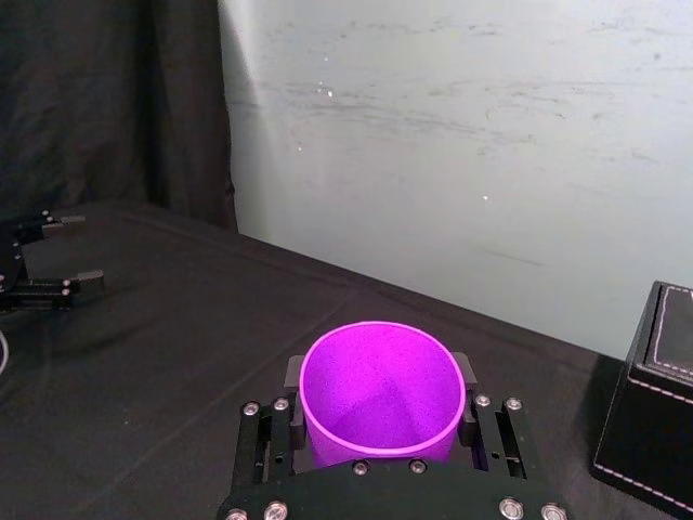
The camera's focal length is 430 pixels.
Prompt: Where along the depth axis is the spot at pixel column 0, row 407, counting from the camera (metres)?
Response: Maybe 0.334 m.

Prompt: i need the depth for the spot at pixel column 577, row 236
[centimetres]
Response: Depth: 61.1 cm.

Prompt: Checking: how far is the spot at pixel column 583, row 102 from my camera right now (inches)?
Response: 21.5 in from the camera.

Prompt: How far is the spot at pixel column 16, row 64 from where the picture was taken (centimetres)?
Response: It's roughly 63.0 cm from the lens.

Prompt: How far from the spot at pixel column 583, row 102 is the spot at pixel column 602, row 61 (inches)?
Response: That's roughly 2.0 in.

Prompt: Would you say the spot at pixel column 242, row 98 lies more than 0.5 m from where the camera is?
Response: yes

